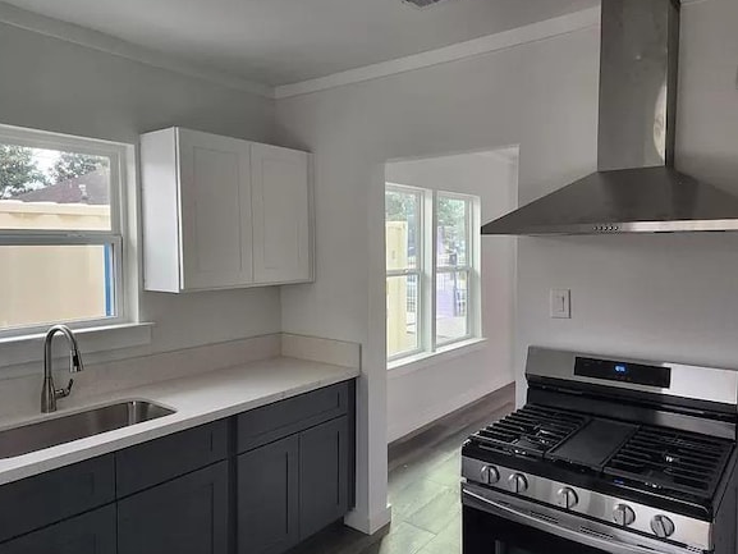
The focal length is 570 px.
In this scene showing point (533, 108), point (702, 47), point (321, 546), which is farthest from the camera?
point (321, 546)

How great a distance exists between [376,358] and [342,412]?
13.2 inches

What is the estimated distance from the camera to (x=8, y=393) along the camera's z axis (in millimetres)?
2284

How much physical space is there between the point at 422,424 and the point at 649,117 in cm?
319

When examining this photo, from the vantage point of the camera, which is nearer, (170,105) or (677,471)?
(677,471)

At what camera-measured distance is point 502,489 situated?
1895mm

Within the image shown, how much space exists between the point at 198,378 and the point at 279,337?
2.15ft

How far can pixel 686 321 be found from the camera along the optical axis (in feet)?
6.94

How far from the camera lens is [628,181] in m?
2.02

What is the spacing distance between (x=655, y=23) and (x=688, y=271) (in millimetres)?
890

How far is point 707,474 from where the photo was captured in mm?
1725

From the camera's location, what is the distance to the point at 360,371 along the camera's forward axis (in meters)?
3.09

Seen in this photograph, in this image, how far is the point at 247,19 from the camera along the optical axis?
2.34 metres

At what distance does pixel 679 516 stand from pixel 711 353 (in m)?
0.74

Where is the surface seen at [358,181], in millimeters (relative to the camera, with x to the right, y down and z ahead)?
(-55, -510, 3055)

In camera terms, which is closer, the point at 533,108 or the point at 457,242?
the point at 533,108

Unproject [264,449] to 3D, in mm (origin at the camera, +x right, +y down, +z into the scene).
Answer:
(-469, 771, 2564)

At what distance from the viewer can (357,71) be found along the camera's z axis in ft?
9.80

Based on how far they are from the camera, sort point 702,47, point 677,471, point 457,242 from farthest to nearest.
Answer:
1. point 457,242
2. point 702,47
3. point 677,471

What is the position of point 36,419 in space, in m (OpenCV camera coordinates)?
(-1.31, 0.56, 2.27)

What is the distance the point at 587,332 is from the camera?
7.65 ft

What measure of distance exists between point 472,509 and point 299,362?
1493 millimetres
